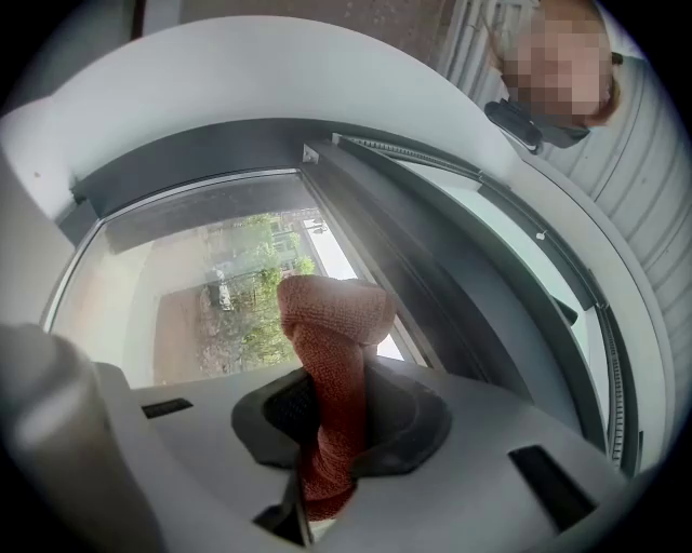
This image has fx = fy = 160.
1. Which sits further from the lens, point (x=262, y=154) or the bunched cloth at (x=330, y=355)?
Point (x=262, y=154).
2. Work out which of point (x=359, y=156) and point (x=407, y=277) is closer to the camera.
Point (x=407, y=277).
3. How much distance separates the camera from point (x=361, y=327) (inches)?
3.2 in.
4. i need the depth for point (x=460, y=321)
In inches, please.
3.8 in.
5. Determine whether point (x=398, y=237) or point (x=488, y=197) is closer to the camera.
Point (x=398, y=237).
